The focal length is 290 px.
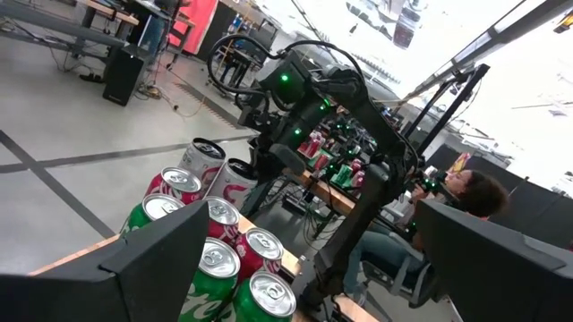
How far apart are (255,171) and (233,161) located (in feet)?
0.153

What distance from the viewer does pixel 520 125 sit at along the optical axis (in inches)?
173.69

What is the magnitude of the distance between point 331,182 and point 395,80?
3870mm

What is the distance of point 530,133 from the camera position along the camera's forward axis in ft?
14.213

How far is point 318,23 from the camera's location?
5136mm

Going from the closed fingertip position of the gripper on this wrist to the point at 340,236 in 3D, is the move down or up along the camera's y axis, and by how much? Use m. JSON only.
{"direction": "down", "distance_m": 0.155}

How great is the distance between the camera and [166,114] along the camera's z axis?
12.104 ft

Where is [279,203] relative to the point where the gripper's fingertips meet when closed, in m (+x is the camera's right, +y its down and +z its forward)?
(-0.096, 0.387, 2.829)

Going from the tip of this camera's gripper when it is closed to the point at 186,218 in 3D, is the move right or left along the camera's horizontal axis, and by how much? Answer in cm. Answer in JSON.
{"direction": "left", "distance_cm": 4.1}

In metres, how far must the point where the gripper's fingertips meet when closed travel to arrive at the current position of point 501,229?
0.057

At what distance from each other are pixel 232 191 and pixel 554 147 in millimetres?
5393

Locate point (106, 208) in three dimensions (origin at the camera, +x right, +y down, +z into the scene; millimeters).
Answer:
(-1131, 283, 1786)

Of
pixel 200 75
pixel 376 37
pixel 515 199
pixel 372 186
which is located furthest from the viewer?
pixel 200 75

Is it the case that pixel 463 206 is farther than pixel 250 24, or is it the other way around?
pixel 250 24

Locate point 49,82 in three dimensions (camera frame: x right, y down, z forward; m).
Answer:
(-2.251, -0.761, 2.705)

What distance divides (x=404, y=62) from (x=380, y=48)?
45.5 centimetres

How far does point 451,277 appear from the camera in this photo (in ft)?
0.286

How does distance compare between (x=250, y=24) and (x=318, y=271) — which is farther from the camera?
(x=250, y=24)

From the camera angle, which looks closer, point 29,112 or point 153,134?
point 29,112

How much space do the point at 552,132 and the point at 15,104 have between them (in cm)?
617.0

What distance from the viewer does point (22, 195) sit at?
154.5 cm

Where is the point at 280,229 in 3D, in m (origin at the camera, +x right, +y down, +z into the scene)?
(-0.067, 0.583, 2.559)

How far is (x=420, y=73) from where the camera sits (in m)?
4.891

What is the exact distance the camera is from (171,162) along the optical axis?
2708 millimetres

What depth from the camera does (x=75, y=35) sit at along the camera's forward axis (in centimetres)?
290.8

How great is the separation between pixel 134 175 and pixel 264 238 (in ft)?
7.170

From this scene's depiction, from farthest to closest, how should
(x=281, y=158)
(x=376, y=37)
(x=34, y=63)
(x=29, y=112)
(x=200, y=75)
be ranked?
(x=200, y=75) > (x=376, y=37) > (x=34, y=63) > (x=29, y=112) > (x=281, y=158)
